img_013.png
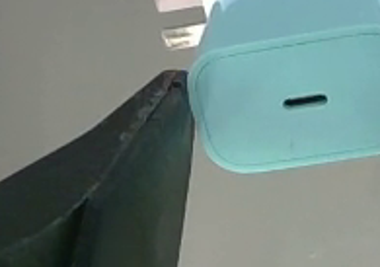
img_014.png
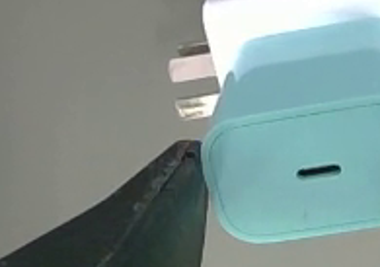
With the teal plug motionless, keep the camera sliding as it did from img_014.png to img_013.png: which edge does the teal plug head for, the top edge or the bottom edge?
the top edge
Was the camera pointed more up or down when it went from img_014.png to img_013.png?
down
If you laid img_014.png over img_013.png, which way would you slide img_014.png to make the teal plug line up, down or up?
up
